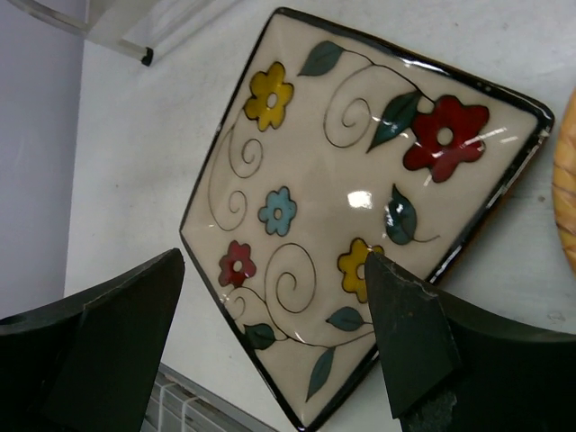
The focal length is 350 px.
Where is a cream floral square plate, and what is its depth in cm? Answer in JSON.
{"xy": [356, 146], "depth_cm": 20.6}
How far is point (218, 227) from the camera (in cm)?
30.0
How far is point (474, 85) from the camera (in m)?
0.153
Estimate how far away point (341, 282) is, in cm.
20.6
